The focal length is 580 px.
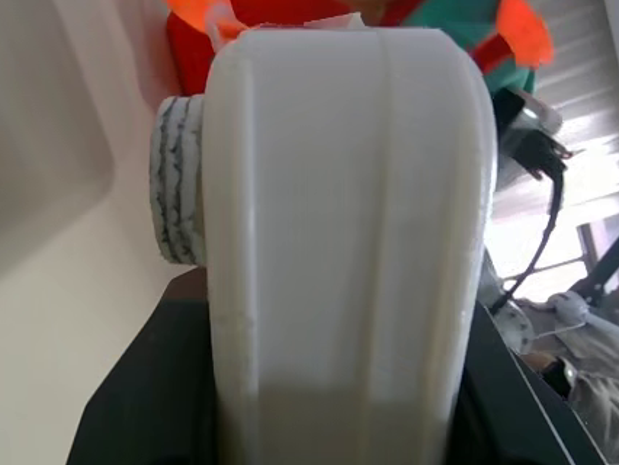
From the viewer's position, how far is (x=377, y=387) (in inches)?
2.30

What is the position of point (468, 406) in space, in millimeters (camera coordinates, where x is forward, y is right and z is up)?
(62, 17, -18)

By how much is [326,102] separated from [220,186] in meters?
0.014

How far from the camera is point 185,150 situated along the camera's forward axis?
0.065 meters

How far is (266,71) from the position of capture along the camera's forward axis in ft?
0.193

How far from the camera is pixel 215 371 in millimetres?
61

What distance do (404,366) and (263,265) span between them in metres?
0.017

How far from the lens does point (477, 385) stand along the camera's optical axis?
0.208 feet

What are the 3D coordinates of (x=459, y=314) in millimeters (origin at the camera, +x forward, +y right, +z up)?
(59, 15, -8)

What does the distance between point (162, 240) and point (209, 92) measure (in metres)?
0.019

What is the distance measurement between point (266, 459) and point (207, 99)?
3.9 centimetres

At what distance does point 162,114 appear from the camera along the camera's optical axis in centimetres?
6.9

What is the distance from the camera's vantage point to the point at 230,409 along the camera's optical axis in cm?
6.0

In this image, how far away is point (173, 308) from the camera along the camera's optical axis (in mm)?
71

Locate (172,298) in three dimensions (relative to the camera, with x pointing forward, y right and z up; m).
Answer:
(0.074, -0.018, -0.009)

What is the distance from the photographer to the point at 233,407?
0.060m
